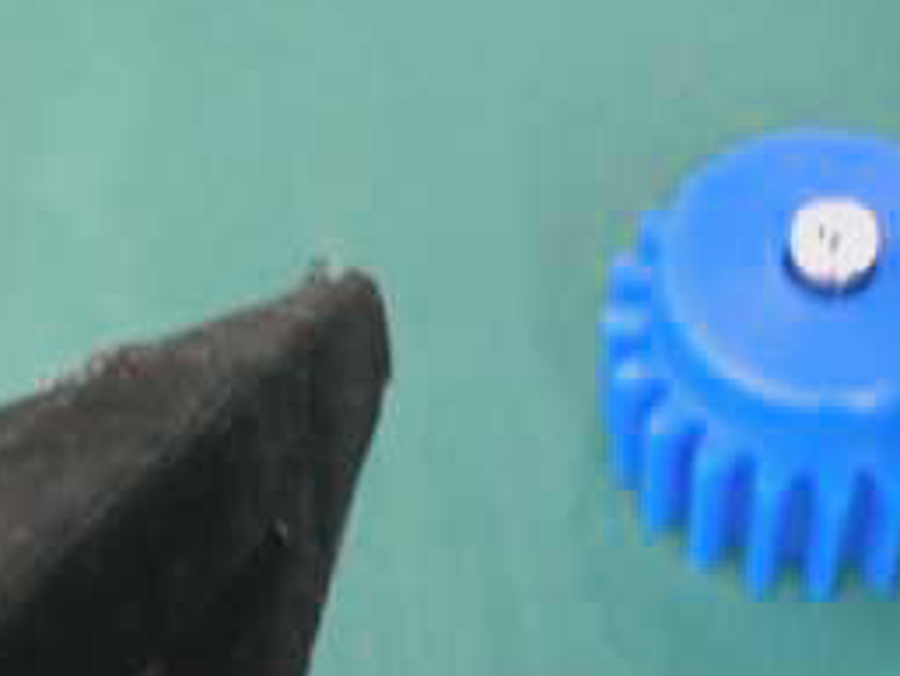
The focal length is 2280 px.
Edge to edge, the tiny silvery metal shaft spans 1.3 cm.
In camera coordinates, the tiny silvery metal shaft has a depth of 32.2 cm.
